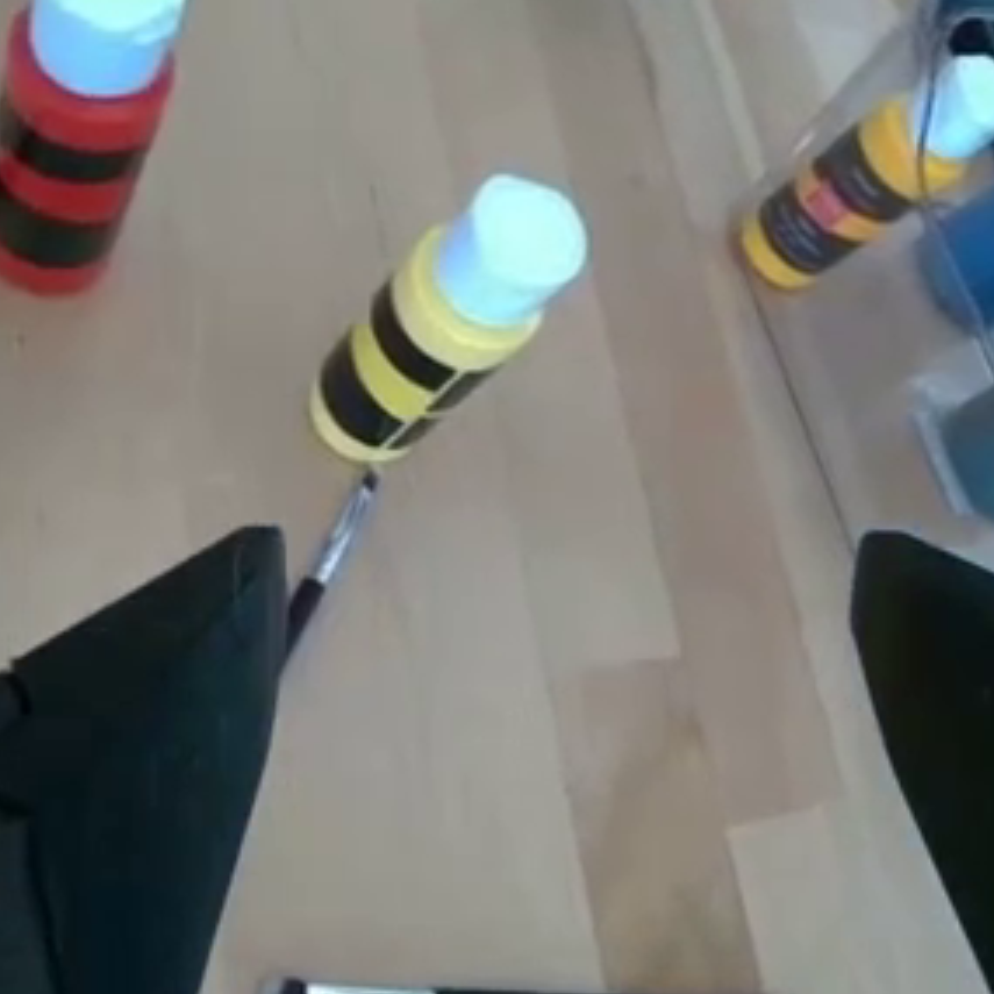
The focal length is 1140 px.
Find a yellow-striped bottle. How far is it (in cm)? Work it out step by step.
Position in the image: (462, 301)
Edges: (399, 273), (495, 369)
Span in the image = sqrt((495 - 399)^2 + (369 - 273)^2) = 136 px
Physical span ≈ 3.1 cm
Distance from the camera = focal length * physical span / span in the image = 1140 * 3.1 / 136 = 26.0 cm
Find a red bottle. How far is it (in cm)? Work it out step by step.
Position in the image: (88, 68)
Edges: (5, 97), (157, 121)
Span in the image = sqrt((157 - 5)^2 + (121 - 97)^2) = 154 px
Physical span ≈ 3.0 cm
Distance from the camera = focal length * physical span / span in the image = 1140 * 3.0 / 154 = 22.2 cm
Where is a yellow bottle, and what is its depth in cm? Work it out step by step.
Position in the image: (856, 186)
Edges: (853, 131), (907, 212)
Span in the image = sqrt((907 - 853)^2 + (212 - 131)^2) = 97 px
Physical span ≈ 3.1 cm
Distance from the camera = focal length * physical span / span in the image = 1140 * 3.1 / 97 = 36.4 cm
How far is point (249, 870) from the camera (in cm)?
25.4
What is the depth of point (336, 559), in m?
0.29
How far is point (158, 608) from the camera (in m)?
0.09
